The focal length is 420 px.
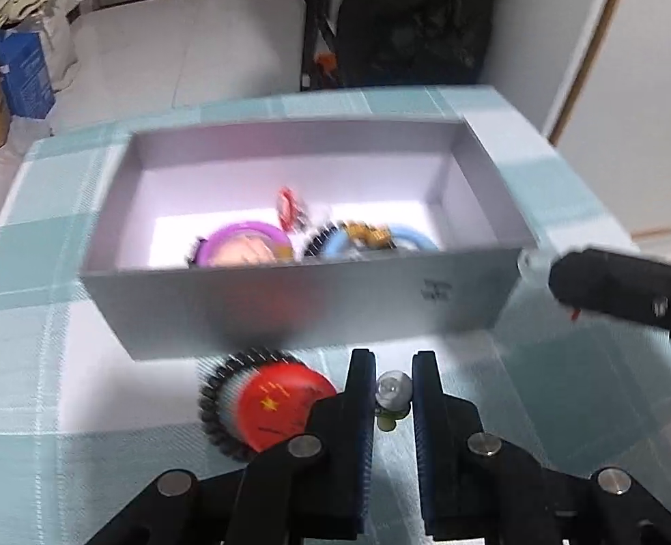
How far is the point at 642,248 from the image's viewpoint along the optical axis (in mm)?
749

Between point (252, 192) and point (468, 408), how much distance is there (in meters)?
0.182

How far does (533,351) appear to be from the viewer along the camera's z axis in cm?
19.4

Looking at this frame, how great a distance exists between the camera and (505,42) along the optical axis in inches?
17.78

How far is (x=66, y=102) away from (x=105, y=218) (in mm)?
1372

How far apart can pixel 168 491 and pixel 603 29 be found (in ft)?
1.628

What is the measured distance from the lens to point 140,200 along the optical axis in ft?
0.671

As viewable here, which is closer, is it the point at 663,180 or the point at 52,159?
the point at 52,159

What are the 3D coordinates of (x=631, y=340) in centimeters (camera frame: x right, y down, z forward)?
(16.8, 4.1, 19.7)

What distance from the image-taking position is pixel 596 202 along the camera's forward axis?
0.272m

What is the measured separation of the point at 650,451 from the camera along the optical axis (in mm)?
154

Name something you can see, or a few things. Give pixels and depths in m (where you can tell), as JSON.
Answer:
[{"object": "pale cloth bag", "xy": [33, 9]}, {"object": "table", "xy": [50, 343], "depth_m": 0.181}, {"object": "blue box", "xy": [20, 70]}]

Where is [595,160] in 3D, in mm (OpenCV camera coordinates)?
(356, -157, 487)

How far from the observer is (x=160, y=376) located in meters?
0.179

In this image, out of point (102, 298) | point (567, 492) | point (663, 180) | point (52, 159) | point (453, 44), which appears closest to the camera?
point (567, 492)

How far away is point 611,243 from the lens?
0.245m

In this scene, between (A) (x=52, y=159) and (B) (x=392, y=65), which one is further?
(B) (x=392, y=65)

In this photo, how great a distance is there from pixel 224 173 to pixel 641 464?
0.268m
